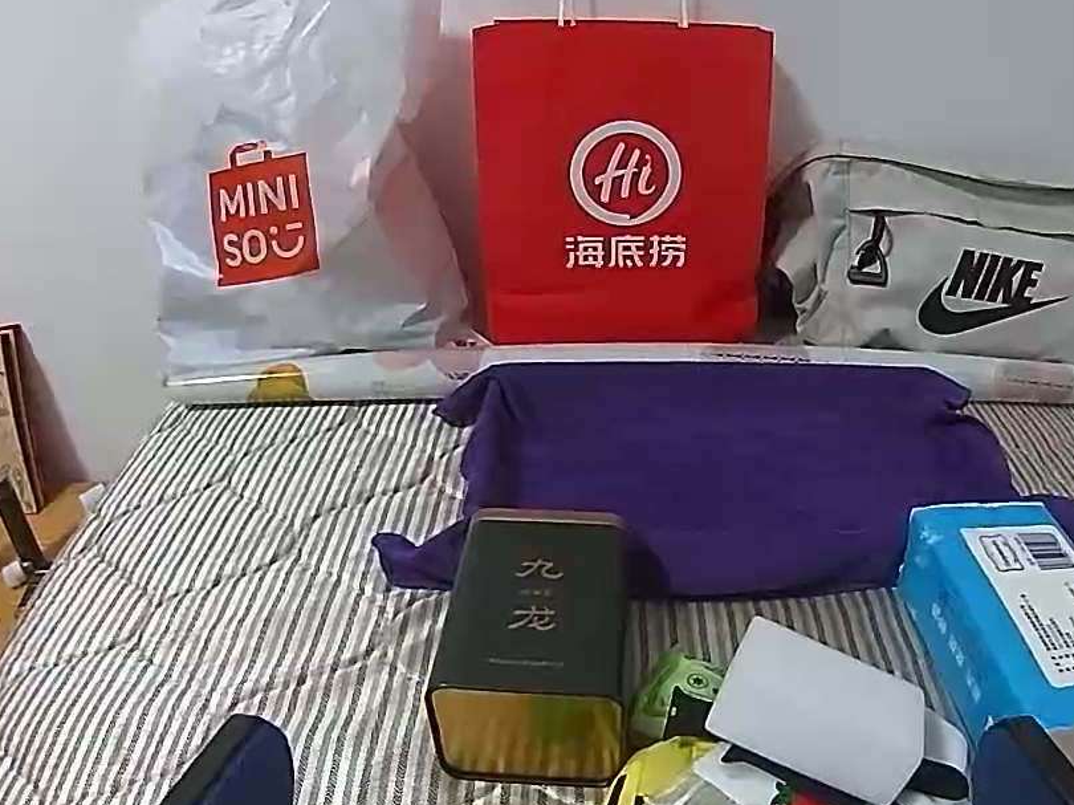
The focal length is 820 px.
Moving straight at a fixed speed, which of the blue tissue pack or the paper roll would take the camera more seconds to touch?
A) the blue tissue pack
B) the paper roll
B

Which of the white sponge block at (821,711) or the paper roll could be slid right, as the camera sees it, without getting any closer to the other?
A) the white sponge block
B) the paper roll
B

If a lamp at the camera lit two equally pale objects, which would get more light, the white sponge block at (821,711) or the paper roll?
A) the paper roll
B) the white sponge block
B

If I drag the paper roll straight toward the white sponge block at (821,711), which way does it move in the image, right or left?
A) left
B) right
A

Which way, left or right, should you tell someone standing behind the camera and facing the same way to turn so the blue tissue pack is straight ahead?
A) left
B) right
B

